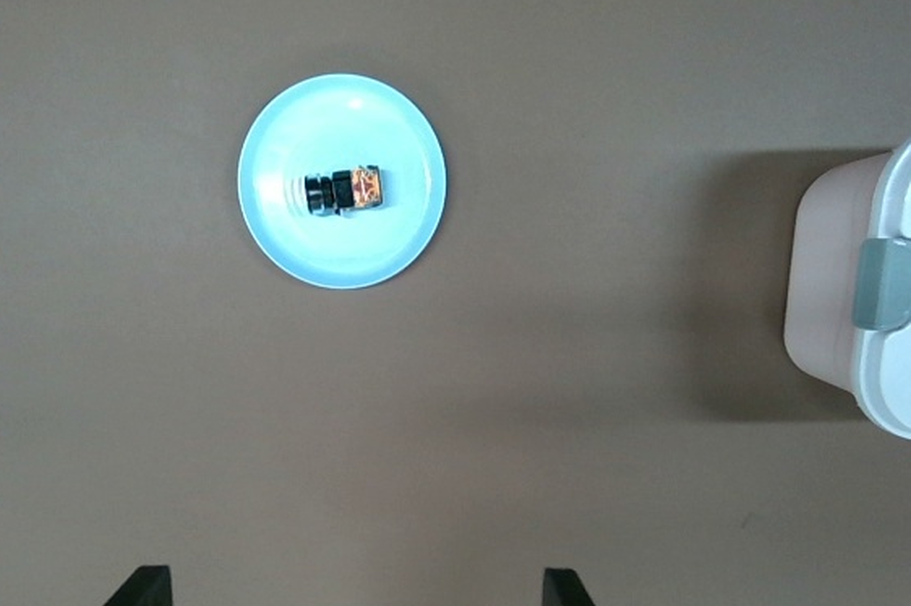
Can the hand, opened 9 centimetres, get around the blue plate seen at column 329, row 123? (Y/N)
N
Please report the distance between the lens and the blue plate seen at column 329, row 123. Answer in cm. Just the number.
56.2
